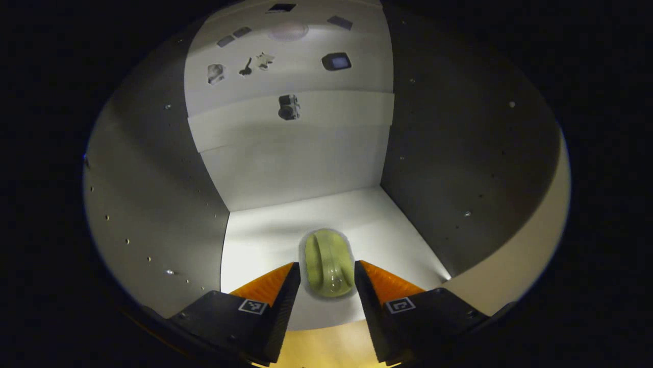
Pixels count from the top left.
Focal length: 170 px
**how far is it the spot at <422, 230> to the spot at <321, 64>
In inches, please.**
It's about 14 inches.

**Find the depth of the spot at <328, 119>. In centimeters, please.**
26 centimeters or so.

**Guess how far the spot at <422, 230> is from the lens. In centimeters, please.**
It's 25 centimeters away.

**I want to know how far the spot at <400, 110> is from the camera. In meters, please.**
Close to 0.24 meters.

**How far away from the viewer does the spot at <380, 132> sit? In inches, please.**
Roughly 12 inches.

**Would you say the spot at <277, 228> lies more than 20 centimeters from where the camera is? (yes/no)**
Yes

